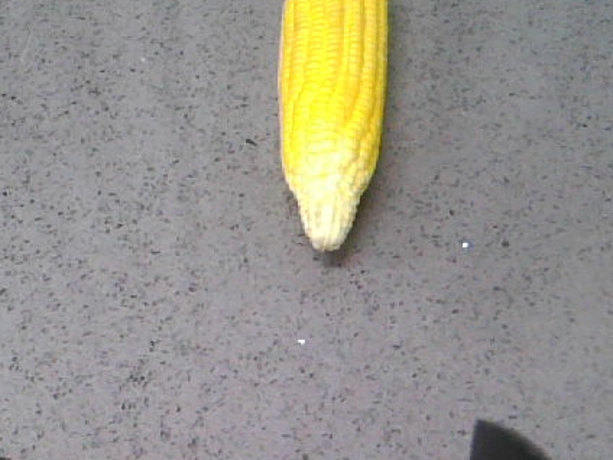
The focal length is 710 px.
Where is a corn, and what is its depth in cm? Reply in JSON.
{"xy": [334, 25], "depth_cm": 32.5}
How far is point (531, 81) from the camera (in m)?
0.37
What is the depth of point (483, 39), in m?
0.38
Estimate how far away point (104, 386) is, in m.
0.28
